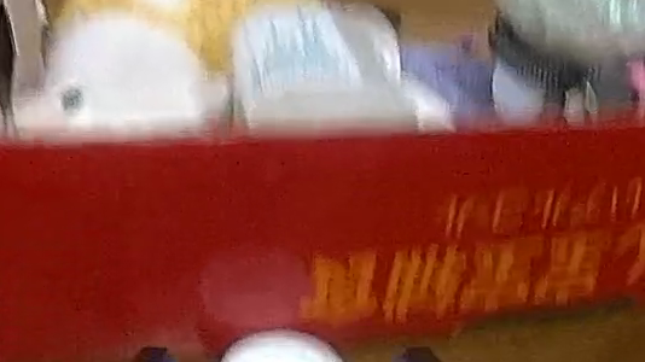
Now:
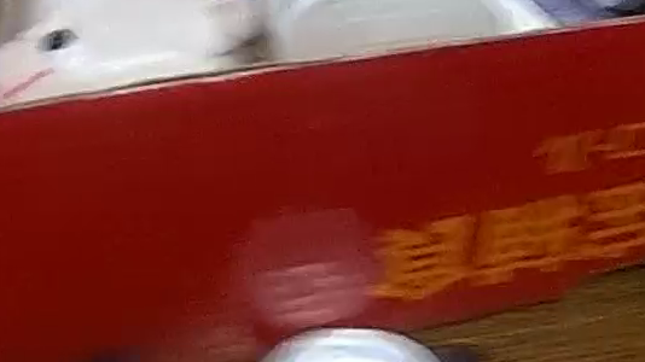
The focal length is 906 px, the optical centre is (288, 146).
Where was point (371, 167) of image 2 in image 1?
[309, 213]
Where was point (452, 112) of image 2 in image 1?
[371, 179]
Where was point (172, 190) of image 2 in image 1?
[164, 214]
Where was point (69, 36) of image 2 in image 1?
[80, 97]
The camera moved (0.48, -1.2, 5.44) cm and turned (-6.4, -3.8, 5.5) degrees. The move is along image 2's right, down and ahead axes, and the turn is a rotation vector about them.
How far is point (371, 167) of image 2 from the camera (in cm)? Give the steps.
Match in image 1: (309, 213)
Lens distortion: small
With the camera's turn undone = (309, 213) rotated by (6.4, 3.8, -5.5) degrees = (371, 107)
Shift in y = 107 - 167 = -60 px
Pixels from centre = 107 - 146 = -39 px
Depth = (focal length · move down - pixels from centre · move ahead) / shift = (906 · (-1.2) - (-39) · 5.44) / (-60) = (-1087.2 - (-212.16)) / (-60) = -875.04 / (-60) = 14.6 cm
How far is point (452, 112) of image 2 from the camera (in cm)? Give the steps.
Match in image 1: (371, 179)
Lens distortion: small
With the camera's turn undone = (371, 179) rotated by (6.4, 3.8, -5.5) degrees = (430, 67)
Shift in y = 67 - 112 = -45 px
Pixels from centre = 67 - 146 = -79 px
Depth = (focal length · move down - pixels from centre · move ahead) / shift = (906 · (-1.2) - (-79) · 5.44) / (-45) = (-1087.2 - (-429.76)) / (-45) = -657.44 / (-45) = 14.6 cm
